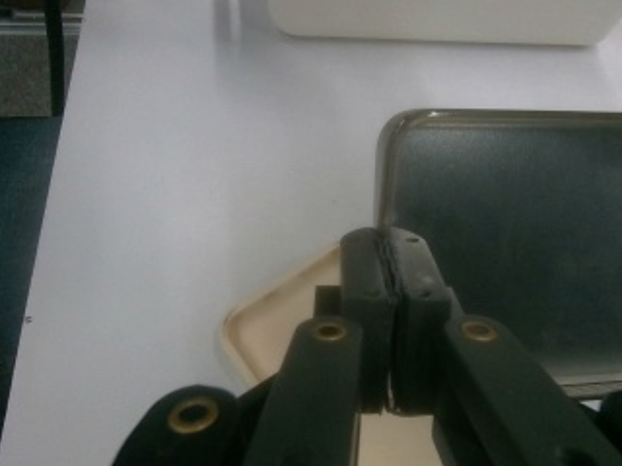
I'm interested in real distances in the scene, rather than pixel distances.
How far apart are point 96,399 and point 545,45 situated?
0.370 meters

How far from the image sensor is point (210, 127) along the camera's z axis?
0.810ft

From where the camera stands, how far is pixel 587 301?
101 mm

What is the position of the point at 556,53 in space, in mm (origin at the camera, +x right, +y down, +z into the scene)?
(190, -139, 312)

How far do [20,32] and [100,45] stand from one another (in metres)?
1.234

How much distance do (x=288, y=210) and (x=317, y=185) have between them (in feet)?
0.077

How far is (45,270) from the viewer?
19.9cm

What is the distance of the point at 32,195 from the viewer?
0.271m

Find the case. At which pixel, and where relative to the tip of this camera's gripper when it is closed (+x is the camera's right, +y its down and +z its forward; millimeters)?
[558,233], offset (45, -6, -11)

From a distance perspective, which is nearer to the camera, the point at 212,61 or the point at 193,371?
the point at 193,371

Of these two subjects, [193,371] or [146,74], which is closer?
[193,371]

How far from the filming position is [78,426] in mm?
171

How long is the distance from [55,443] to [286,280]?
0.359ft

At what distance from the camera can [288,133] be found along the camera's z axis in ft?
0.822

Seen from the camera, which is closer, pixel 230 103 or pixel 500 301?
pixel 500 301

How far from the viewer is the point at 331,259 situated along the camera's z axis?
21.1cm

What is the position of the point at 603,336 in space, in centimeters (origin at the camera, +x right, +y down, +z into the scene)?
(7.6, 2.7, 10.4)

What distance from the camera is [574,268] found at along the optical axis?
0.100m
